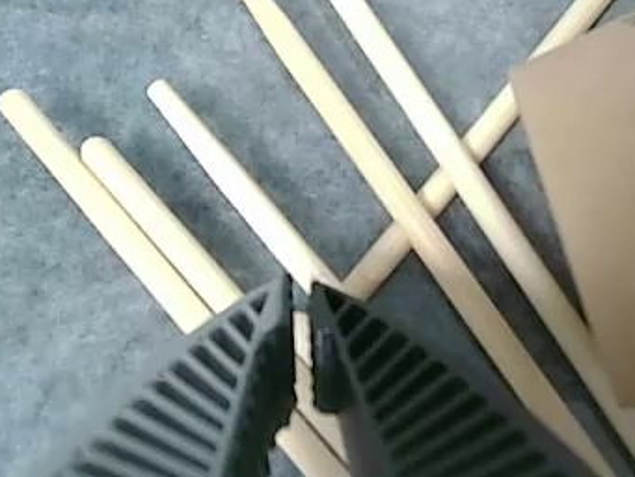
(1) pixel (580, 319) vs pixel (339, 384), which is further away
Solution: pixel (580, 319)
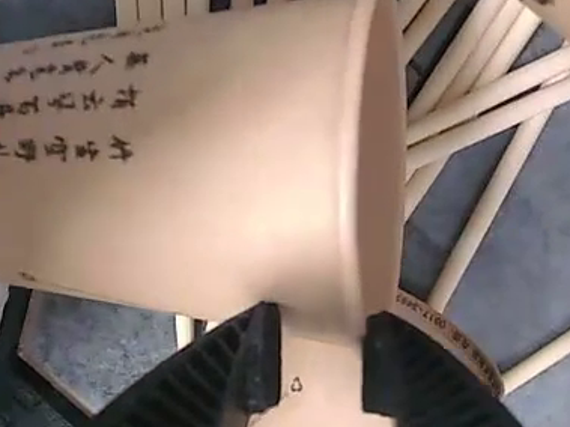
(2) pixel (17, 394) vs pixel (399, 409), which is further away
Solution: pixel (17, 394)
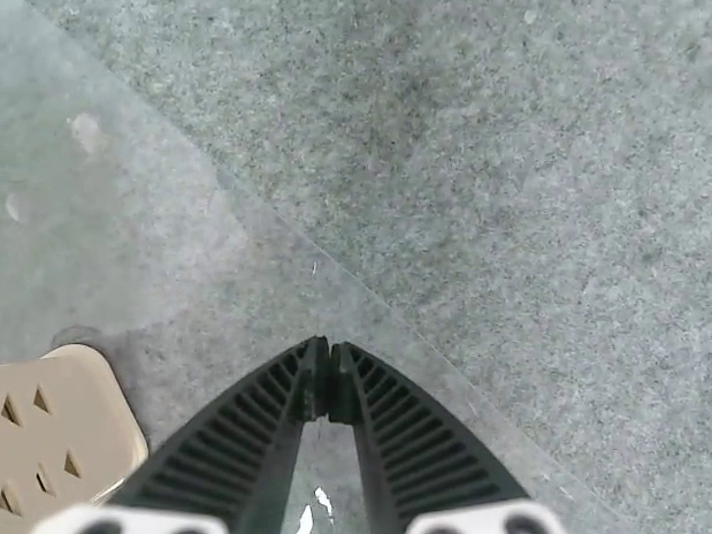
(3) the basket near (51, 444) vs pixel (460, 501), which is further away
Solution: basket near (51, 444)
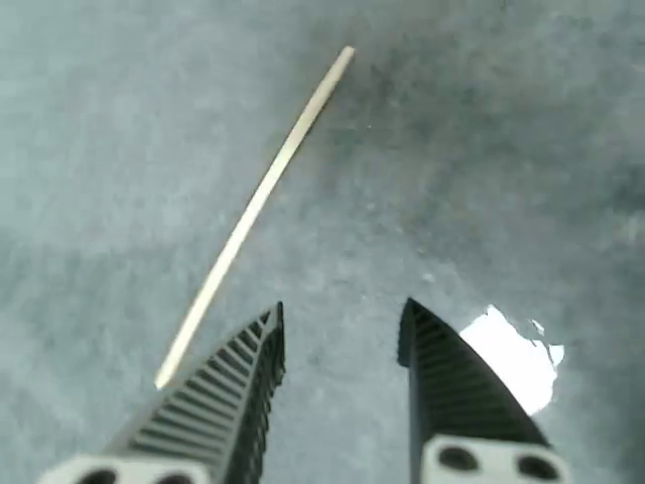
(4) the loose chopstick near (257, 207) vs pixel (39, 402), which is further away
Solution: pixel (39, 402)
